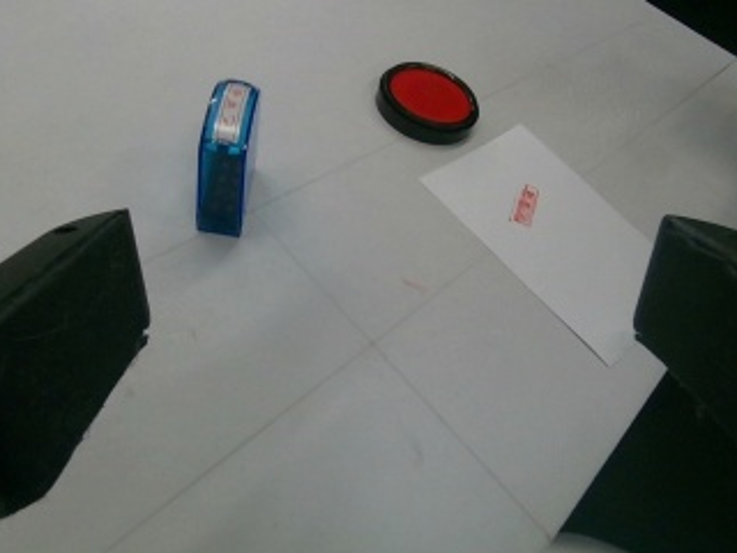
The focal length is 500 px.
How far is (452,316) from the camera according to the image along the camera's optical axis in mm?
248

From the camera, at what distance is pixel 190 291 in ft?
0.714

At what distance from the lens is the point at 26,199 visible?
221 mm

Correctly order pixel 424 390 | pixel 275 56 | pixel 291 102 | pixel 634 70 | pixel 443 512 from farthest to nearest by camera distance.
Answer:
1. pixel 634 70
2. pixel 275 56
3. pixel 291 102
4. pixel 424 390
5. pixel 443 512

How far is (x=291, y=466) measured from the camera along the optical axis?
0.618 feet

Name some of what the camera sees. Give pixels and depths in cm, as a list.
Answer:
- stamp [224, 157]: 20.6 cm

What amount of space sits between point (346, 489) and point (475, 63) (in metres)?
0.331

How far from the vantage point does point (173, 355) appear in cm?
20.0

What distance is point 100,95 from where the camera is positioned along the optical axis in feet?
0.885

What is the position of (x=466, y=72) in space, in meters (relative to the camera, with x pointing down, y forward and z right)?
(-0.154, 0.378, 0.074)

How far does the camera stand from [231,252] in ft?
0.772

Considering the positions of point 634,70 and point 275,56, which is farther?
point 634,70

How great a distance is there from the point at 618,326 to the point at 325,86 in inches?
8.99

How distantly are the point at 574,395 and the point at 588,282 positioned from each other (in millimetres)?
75

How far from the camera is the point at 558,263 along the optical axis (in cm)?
28.9

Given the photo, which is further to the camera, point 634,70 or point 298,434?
point 634,70

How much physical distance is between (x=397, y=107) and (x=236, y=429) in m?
0.216

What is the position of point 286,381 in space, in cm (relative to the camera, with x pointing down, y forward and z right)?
(4.3, 20.7, -3.4)
